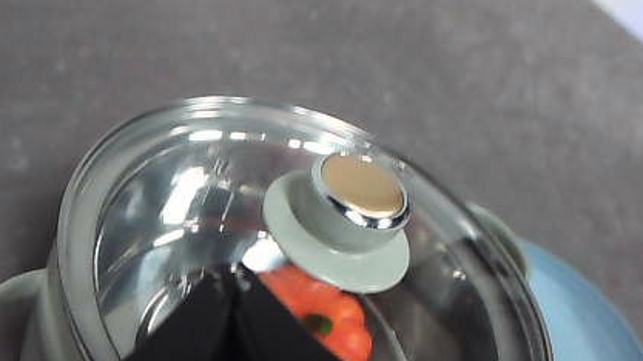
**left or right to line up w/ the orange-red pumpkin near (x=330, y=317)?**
right

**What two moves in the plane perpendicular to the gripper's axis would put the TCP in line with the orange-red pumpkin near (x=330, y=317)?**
right 4.8 centimeters, down 12.5 centimeters

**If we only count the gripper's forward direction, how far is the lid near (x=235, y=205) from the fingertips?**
25.8 centimeters

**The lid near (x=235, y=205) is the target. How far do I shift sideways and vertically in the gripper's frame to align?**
right 0.3 centimeters, down 10.6 centimeters

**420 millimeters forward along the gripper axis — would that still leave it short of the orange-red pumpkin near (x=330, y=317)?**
no

